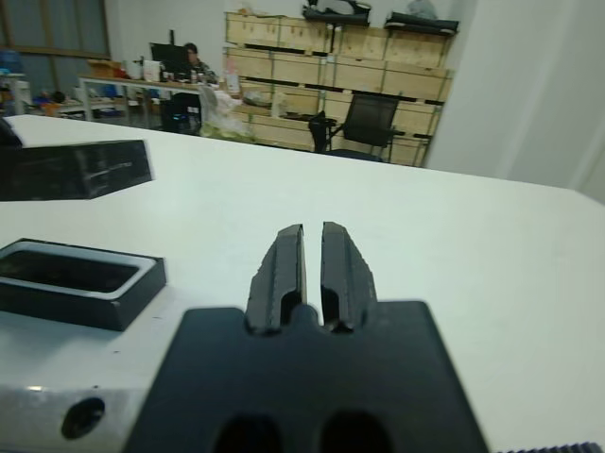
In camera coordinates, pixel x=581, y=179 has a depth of 2245 mm.
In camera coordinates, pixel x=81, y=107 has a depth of 3411 mm.
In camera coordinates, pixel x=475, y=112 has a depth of 2318 mm.
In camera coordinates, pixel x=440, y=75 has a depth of 2410 mm.
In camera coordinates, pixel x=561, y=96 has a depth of 2086 mm.
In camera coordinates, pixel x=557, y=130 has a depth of 2177 mm.
